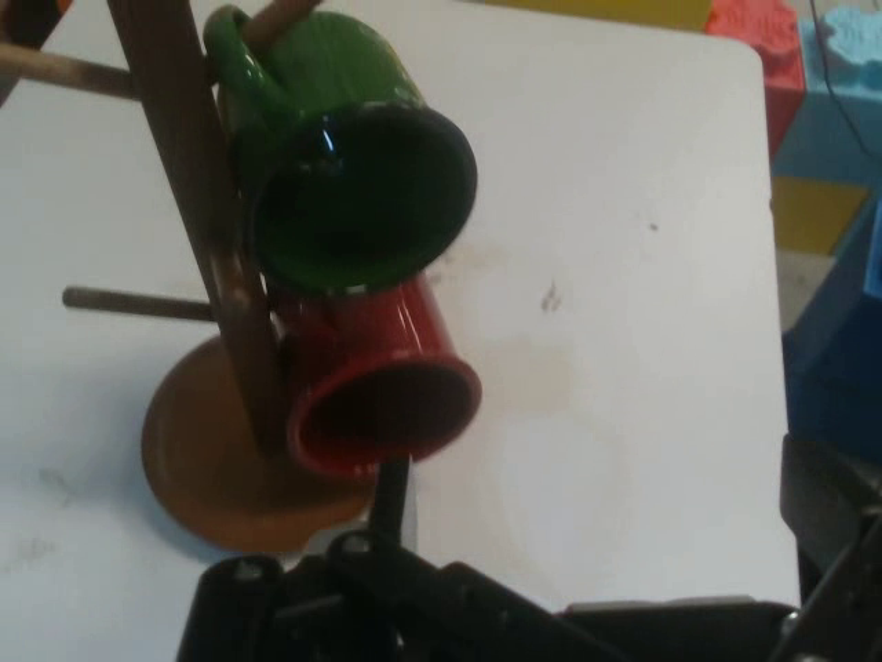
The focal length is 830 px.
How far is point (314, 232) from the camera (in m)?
0.346
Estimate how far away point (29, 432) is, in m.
0.496
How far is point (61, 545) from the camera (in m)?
0.459
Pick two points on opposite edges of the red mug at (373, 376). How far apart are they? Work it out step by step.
Physical span ≈ 8.6 cm
Endpoints: (291, 387), (469, 365)
Apparent span = sqrt((469 - 291)^2 + (387 - 365)^2) = 179 px
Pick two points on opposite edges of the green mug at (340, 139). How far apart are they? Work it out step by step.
Physical span ≈ 7.8 cm
Endpoints: (233, 162), (447, 118)
Apparent span = sqrt((447 - 233)^2 + (162 - 118)^2) = 218 px
